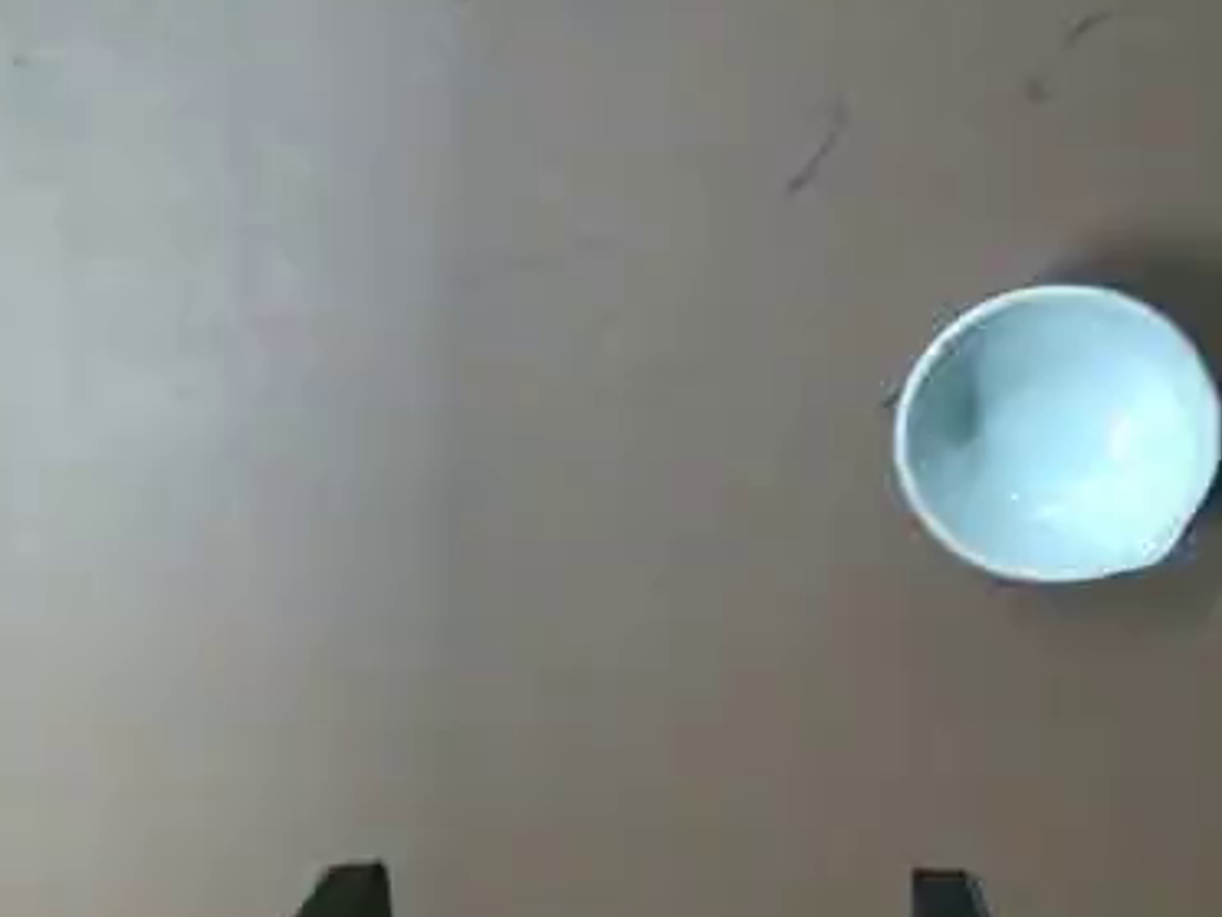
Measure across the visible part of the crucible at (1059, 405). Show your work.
True size ~ 6.5 cm
Edge pixels: (1059, 287), (1059, 583)
Size in pixels = 583 - 287 = 296 px
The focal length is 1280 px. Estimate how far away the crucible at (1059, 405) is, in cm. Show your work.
Depth = focal length * true size / size in pixels = 1280 * 6.5 / 296 = 28.1 cm
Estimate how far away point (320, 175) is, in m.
0.30
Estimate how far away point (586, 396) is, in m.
0.31
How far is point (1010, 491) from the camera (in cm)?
28.6
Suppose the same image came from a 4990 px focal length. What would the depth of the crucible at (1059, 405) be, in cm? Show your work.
Depth = focal length * true size / size in pixels = 4990 * 6.5 / 296 = 109.6 cm
